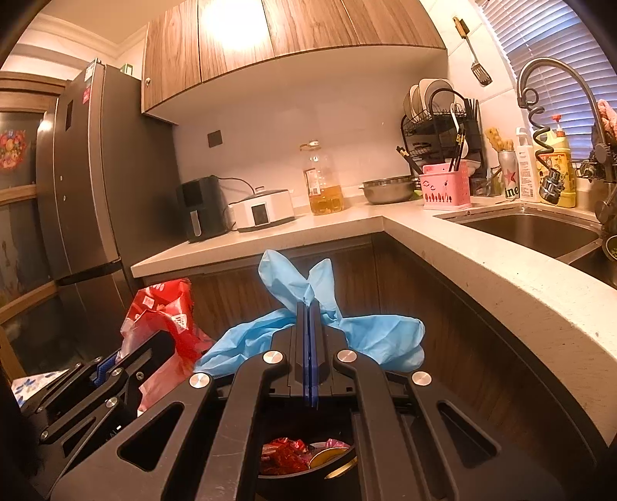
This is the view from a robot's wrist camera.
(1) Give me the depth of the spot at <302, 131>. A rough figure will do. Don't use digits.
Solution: One hundred seventeen centimetres.
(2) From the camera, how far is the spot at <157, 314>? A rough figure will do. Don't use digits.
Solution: Thirteen centimetres.
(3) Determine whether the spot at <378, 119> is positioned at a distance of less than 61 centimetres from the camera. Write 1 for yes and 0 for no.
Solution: 0
